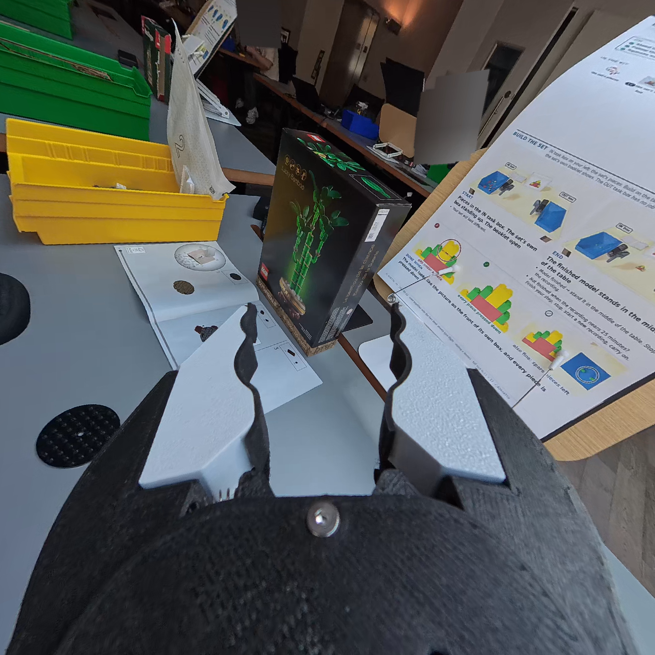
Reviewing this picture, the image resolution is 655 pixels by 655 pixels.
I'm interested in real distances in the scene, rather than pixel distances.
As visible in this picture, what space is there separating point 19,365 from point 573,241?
24.07 inches

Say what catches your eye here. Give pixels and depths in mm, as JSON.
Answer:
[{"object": "round black studded plate", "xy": [76, 435], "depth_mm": 277}, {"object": "yellow bin", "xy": [106, 198], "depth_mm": 414}, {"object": "open instruction booklet", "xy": [198, 305], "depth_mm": 439}, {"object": "wooden stand", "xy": [592, 437], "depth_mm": 275}, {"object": "white paper bag", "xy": [191, 131], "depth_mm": 482}]

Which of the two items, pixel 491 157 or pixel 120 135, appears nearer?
pixel 491 157

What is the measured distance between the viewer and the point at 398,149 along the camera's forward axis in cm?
192.0

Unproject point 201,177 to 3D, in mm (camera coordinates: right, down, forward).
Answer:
(-226, -269, 493)

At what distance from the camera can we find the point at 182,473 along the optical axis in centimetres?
6.1

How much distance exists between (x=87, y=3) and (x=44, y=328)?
260.9 centimetres

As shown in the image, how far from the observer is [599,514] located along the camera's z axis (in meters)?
1.387

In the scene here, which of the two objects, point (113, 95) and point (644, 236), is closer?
point (644, 236)

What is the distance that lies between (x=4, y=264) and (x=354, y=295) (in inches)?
19.05

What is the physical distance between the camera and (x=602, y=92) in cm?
29.2

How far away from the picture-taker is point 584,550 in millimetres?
49

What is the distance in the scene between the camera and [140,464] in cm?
6.3

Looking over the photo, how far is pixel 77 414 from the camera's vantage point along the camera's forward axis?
290mm

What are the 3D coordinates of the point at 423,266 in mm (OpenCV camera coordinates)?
(134, -86, 386)

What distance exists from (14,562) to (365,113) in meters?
3.207

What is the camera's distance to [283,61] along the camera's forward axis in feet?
12.529

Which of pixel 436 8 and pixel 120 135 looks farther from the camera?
pixel 436 8
